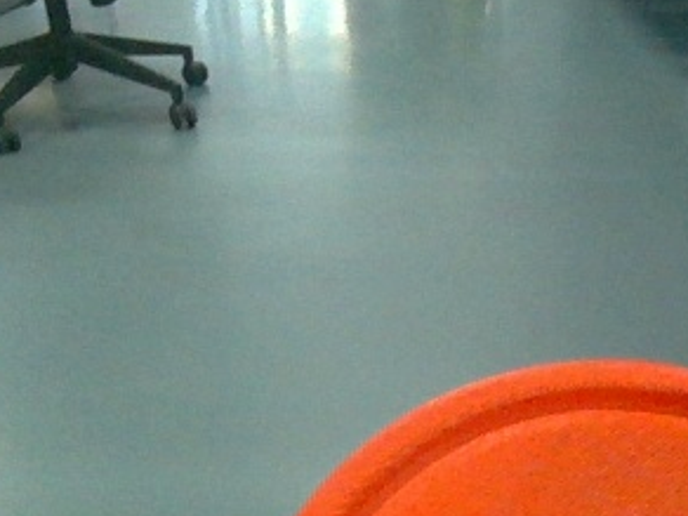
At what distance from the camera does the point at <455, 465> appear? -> ~6.5 cm
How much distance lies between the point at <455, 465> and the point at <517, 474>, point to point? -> ~0.4 cm
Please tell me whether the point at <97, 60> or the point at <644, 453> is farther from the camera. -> the point at <97, 60>
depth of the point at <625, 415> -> ~6.4 cm
